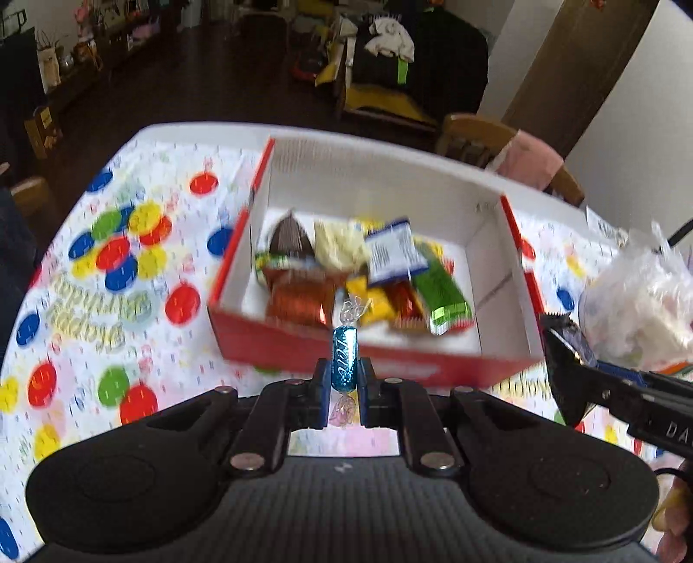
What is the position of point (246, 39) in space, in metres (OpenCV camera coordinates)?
(-1.048, -2.698, 2.632)

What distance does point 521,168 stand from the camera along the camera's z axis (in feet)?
2.393

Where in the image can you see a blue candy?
(345, 361)

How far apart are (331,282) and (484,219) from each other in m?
0.233

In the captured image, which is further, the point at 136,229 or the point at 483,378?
the point at 136,229

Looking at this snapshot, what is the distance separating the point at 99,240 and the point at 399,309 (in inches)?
14.57

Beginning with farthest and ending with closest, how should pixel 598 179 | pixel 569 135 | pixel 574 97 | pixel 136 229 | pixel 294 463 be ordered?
pixel 569 135
pixel 574 97
pixel 598 179
pixel 136 229
pixel 294 463

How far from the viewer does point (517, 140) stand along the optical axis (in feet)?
2.279

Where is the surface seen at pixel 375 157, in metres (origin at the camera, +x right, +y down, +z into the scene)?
(0.035, -0.142, 0.333)

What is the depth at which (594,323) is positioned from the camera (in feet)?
1.266

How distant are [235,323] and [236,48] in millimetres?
3423

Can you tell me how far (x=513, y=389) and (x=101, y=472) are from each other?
387 millimetres

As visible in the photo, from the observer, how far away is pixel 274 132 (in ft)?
1.612

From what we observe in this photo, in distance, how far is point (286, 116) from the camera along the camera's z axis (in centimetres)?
179.7

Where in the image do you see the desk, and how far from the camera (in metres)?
(129,269), 0.309 metres

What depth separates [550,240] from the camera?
496mm

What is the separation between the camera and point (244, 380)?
279mm

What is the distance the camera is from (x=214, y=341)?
29.2cm

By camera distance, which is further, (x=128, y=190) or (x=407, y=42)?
(x=407, y=42)
